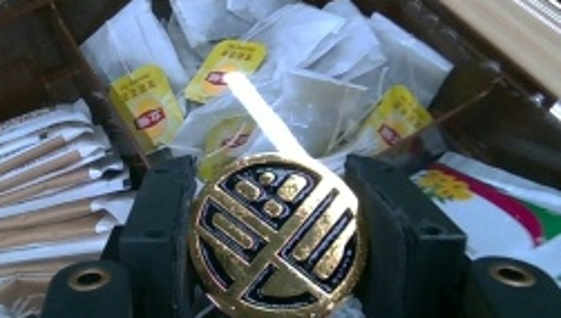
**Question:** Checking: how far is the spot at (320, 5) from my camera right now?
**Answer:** 23.4 centimeters

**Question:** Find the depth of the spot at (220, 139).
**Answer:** 16.9 centimeters

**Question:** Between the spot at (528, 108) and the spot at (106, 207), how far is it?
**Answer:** 15.0 centimeters

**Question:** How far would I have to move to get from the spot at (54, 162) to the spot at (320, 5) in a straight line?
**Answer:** 14.1 centimeters

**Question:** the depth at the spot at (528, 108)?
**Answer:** 18.0 centimeters

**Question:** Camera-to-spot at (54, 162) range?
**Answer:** 17.0 centimeters

